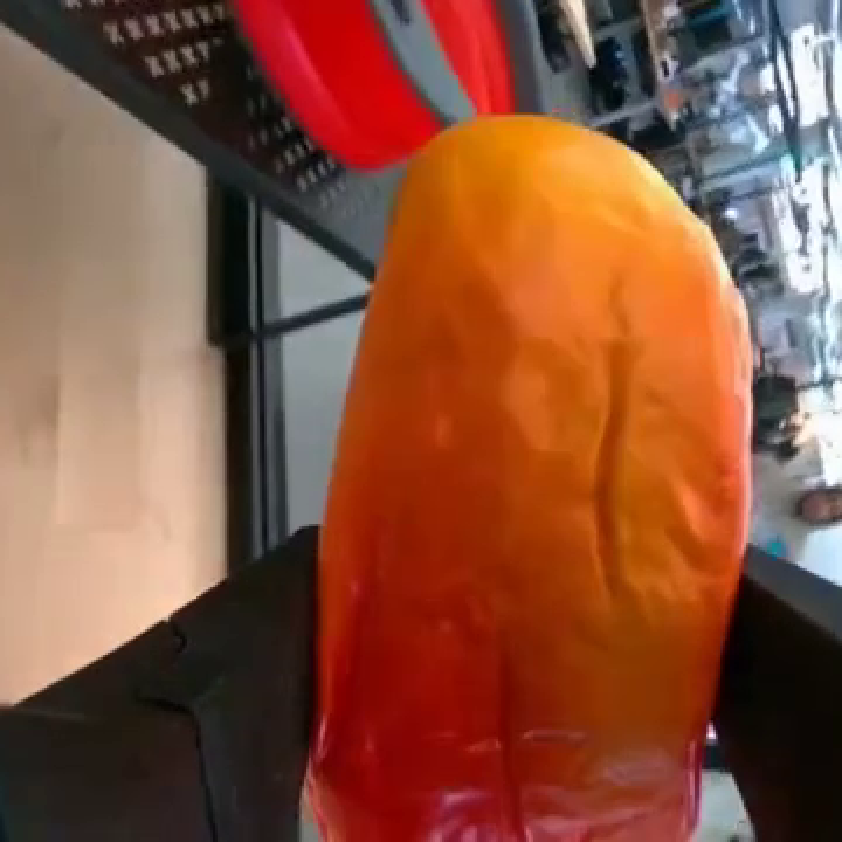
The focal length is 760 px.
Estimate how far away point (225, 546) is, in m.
0.43
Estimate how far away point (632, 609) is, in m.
0.08
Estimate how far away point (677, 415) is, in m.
0.08
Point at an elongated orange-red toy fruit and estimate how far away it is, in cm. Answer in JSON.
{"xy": [539, 525], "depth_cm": 8.2}
